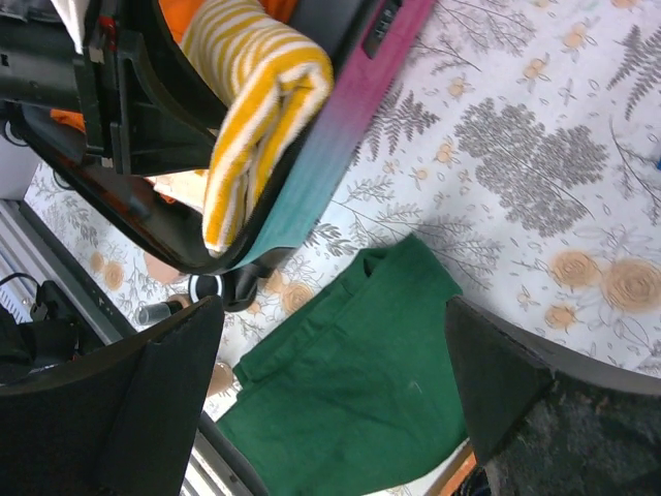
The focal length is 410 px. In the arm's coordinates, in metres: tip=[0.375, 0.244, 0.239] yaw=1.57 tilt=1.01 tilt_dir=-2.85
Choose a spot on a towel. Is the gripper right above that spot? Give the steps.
Towel: at (347, 408)
Going straight down, the gripper lands at: (434, 292)
Gap right in the picture: about -0.077 m
Gap up in the picture: about -0.100 m
Picture right, in the arm's axes = (cos(yaw), sin(yaw)) = (cos(1.57), sin(1.57)) = (0.001, 1.000)
Picture up, in the arm's axes = (-sin(yaw), cos(yaw)) = (-1.000, 0.001)
Move = gap right * picture right + gap up * picture up = -0.077 * (0.001, 1.000) + (-0.100) * (-1.000, 0.001) = (0.100, -0.077) m
Target = tip + move = (0.375, 0.244) + (0.100, -0.077) = (0.475, 0.167) m
Distance to move = sqrt(0.100^2 + (-0.077)^2) = 0.126 m
Lined up (within 0.02 m)? 0.126 >= 0.02, so no
